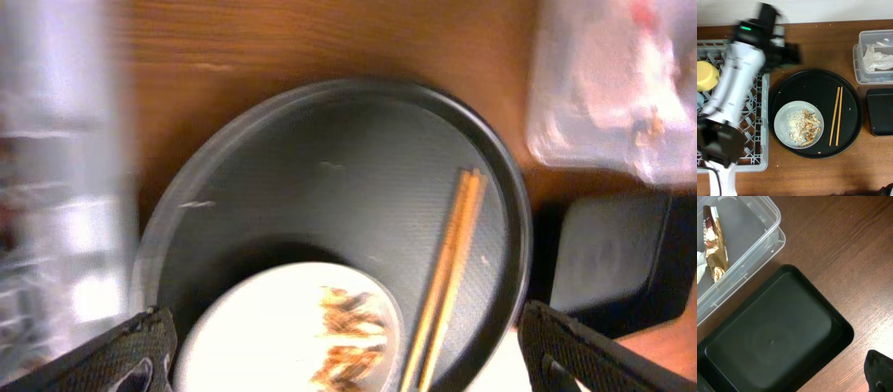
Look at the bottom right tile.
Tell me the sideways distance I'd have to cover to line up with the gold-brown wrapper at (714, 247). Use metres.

left 0.122

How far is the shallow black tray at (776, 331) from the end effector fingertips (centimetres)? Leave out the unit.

27.1

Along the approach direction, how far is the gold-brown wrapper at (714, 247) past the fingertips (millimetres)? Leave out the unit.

262

